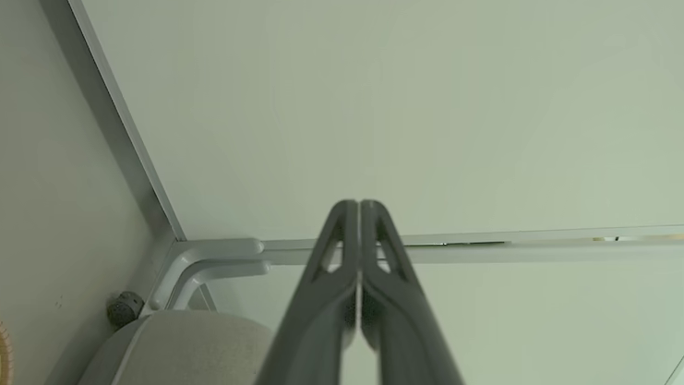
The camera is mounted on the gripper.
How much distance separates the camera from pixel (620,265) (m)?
0.901 m.
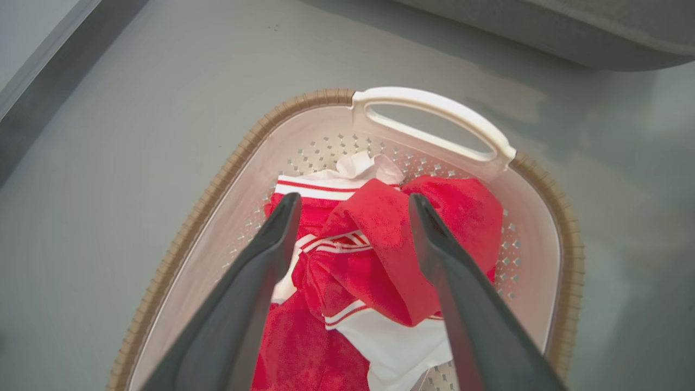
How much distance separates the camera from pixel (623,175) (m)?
0.302 m.
